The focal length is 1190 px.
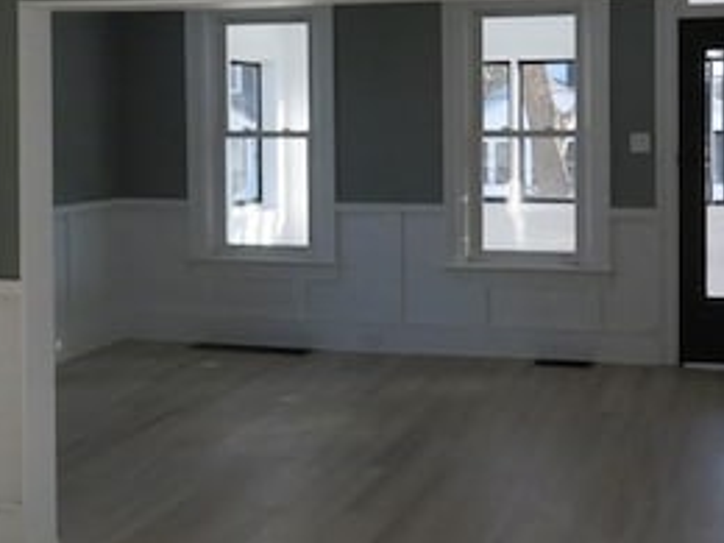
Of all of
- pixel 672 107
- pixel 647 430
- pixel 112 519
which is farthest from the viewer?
pixel 672 107

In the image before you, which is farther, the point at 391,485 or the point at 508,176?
the point at 508,176

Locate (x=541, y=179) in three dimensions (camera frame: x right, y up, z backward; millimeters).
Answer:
(1136, 585, -7457)

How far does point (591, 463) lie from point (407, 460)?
0.82 metres

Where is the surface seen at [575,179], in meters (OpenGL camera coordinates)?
(1.33, 0.58, -7.35)

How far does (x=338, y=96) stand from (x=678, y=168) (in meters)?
2.22

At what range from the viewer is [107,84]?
26.5ft

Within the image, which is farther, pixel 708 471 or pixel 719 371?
pixel 719 371

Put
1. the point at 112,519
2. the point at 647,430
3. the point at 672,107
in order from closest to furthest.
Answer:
the point at 112,519 → the point at 647,430 → the point at 672,107

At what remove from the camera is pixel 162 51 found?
8.04 meters

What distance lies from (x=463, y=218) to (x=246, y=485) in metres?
2.95

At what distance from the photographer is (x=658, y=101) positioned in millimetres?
7093

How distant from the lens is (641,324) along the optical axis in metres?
7.27

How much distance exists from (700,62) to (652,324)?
5.28 feet

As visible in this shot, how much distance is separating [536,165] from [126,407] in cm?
291

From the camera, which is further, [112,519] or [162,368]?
[162,368]

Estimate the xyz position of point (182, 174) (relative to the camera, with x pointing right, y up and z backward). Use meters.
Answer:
(-1.22, 0.67, -8.09)

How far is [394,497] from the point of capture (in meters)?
5.02

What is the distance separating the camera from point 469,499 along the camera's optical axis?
4.97 metres

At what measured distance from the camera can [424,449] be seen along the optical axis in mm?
5676

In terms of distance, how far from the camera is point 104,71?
8019 millimetres

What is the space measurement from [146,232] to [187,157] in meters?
0.62

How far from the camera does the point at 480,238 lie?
7635mm
